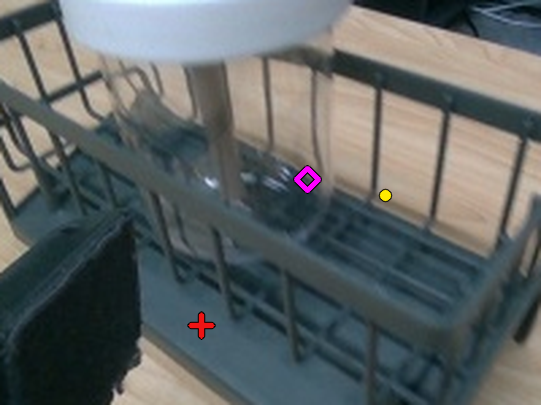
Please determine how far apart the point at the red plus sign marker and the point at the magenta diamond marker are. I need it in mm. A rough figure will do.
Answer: 78
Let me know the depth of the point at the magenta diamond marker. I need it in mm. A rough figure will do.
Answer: 189
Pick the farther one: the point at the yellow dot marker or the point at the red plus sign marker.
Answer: point at the yellow dot marker
